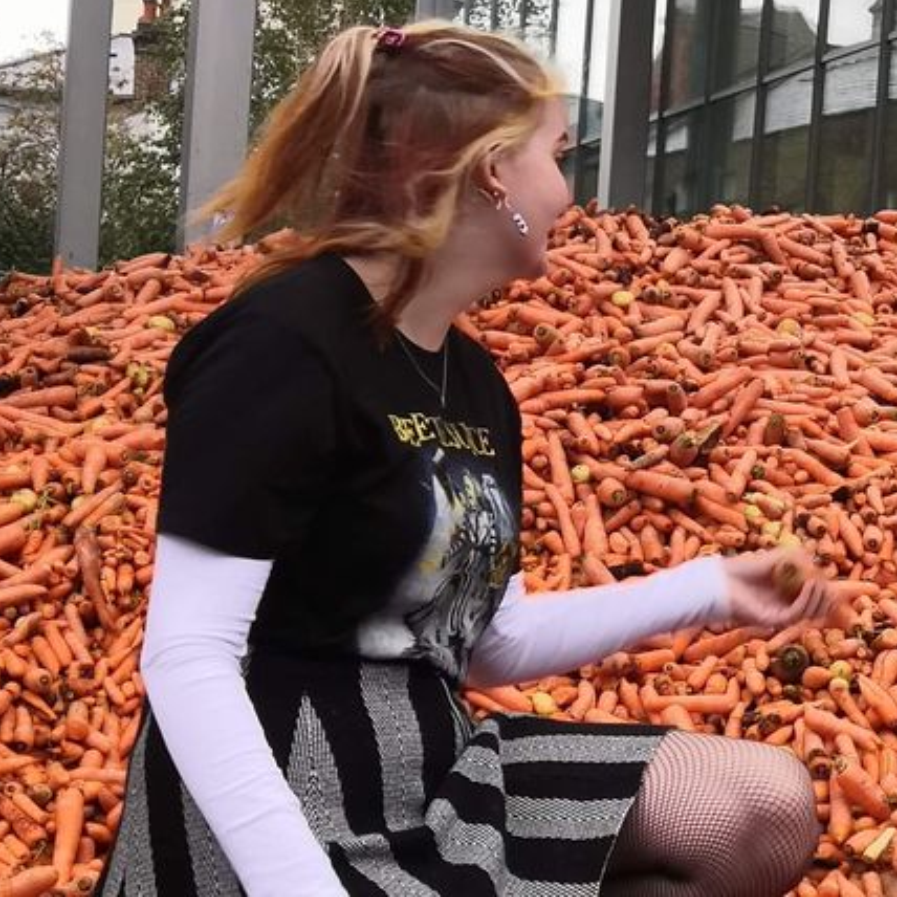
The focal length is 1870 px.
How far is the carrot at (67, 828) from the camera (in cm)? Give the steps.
Edges: (71, 785), (66, 881)
Real size ~ 16.1 cm
Size in the image = sqrt((71 - 66)**2 + (881 - 785)**2) = 96 px
Distance from the camera = focal length * real size / size in the image = 1870 * 16.1 / 96 = 313.6 cm
